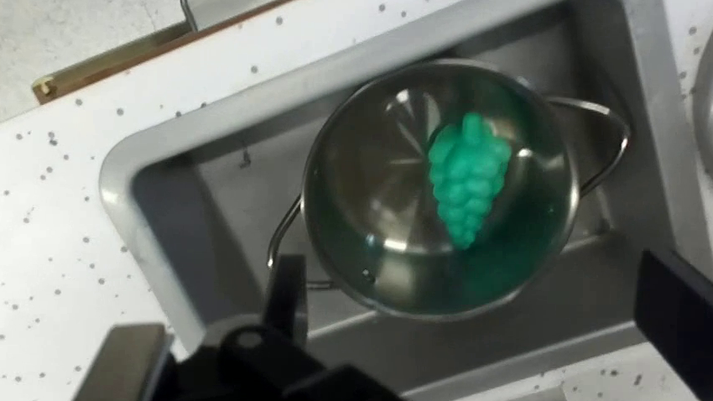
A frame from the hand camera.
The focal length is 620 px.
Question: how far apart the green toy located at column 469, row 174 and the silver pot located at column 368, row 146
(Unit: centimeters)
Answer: roughly 5 cm

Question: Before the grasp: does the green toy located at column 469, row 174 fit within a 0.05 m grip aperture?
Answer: yes

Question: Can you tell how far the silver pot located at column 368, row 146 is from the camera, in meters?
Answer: roughly 0.30 m

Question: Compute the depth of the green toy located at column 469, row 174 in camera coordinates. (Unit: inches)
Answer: roughly 11 in

